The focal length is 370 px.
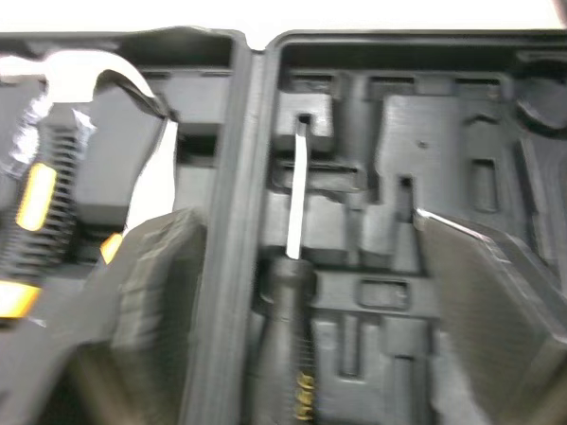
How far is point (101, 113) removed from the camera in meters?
0.191

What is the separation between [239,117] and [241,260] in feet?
0.230

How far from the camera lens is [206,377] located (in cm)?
13.8

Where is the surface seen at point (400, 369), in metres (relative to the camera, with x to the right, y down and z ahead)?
(0.047, 0.063, 0.147)

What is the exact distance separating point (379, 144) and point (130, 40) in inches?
5.57

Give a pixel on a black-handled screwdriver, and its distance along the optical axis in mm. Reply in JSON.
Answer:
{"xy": [291, 274], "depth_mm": 155}

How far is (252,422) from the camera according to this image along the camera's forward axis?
0.452 feet

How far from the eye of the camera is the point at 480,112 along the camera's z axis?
18.6 centimetres

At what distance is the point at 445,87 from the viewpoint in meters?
0.193

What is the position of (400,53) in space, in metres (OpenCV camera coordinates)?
(0.059, -0.081, 0.187)

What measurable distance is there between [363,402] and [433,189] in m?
0.095

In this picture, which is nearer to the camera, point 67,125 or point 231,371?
point 231,371

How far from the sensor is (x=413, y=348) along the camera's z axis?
0.489 ft

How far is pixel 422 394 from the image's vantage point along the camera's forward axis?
14.2 centimetres

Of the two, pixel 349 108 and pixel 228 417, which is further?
pixel 349 108

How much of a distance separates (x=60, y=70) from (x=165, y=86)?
5.9 cm

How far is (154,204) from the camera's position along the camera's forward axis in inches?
6.82
